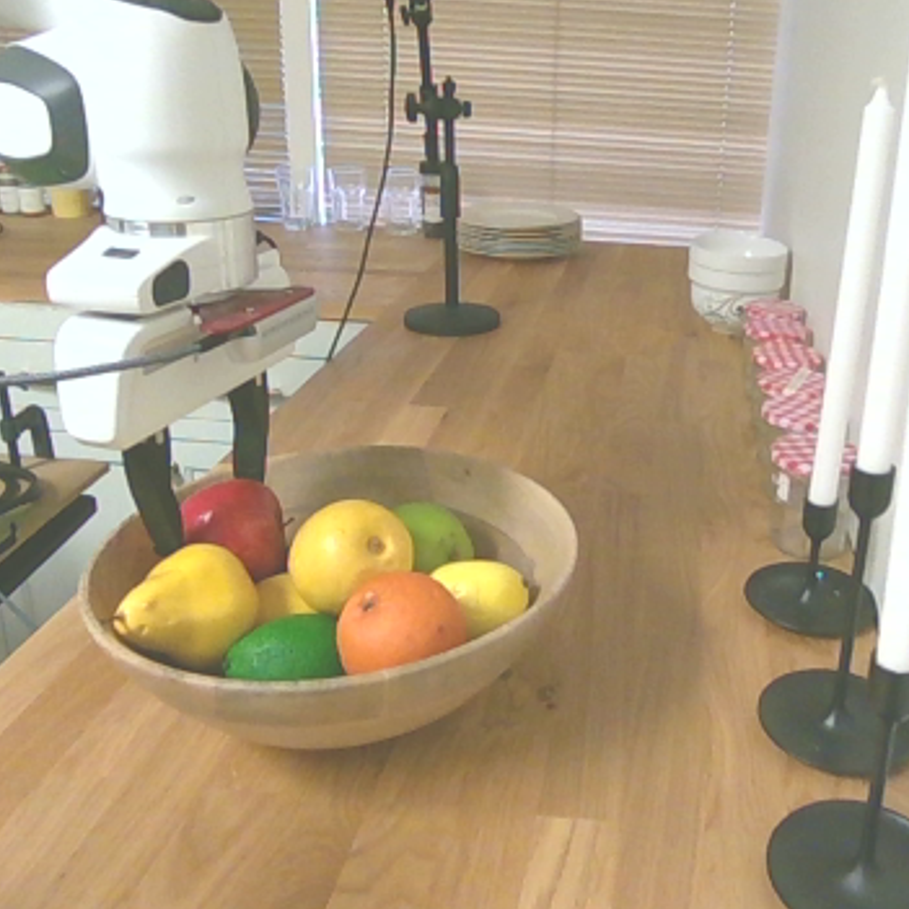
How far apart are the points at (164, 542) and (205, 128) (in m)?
0.27
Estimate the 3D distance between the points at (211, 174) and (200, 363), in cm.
12.3
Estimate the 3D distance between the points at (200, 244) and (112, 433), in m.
0.12
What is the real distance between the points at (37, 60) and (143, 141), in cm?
8.9
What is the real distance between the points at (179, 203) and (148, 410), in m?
0.12
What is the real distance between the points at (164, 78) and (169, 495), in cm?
25.7
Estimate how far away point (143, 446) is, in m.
0.62
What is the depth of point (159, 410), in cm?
61.2
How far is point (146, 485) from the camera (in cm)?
63.5
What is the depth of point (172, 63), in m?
0.57
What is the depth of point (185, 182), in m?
0.59
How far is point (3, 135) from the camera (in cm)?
61.7
